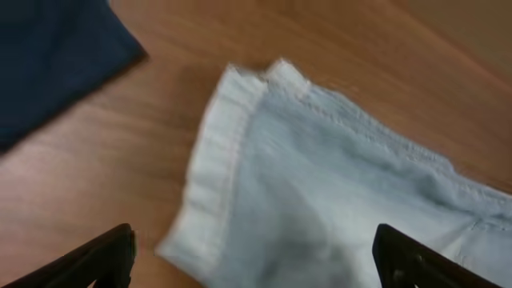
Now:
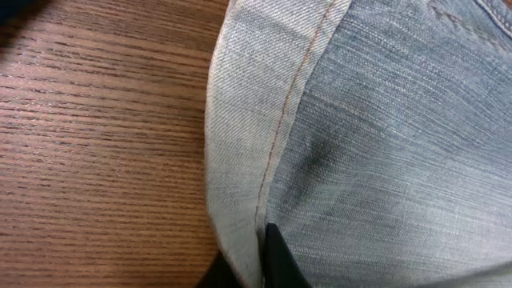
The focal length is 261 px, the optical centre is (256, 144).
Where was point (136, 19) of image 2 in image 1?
[121, 105]
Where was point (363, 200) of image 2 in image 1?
[236, 209]
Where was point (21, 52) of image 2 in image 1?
[67, 115]
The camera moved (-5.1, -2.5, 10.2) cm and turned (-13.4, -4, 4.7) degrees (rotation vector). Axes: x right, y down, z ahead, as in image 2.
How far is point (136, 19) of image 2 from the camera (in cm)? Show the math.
Same point in image 1: (121, 105)
Lens distortion: small
Without the rotation = (121, 105) rotated by (13.4, 4, -4.7) degrees = (131, 53)
Shift in y = 53 − 19 = 34 px
Pixels from centre = 53 − 144 = -91 px
Depth = (focal length × move down − pixels from centre × move ahead) ÷ shift = (261 × (-2.5) − (-91) × 10.2) ÷ 34 = (-652.5 − (-928.2)) ÷ 34 = 275.7 ÷ 34 = 8.1 cm
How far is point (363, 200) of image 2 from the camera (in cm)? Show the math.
Same point in image 1: (236, 209)
Lens distortion: small
Without the rotation = (236, 209) rotated by (13.4, 4, -4.7) degrees = (257, 147)
Shift in x = 257 − 363 = -106 px
Pixels from centre = 257 − 256 = 1 px
Depth = (focal length × move right − pixels from centre × move ahead) ÷ shift = (261 × (-5.1) − 1 × 10.2) ÷ (-106) = (-1331.1 − 10.2) ÷ (-106) = -1341.3 ÷ (-106) = 12.7 cm
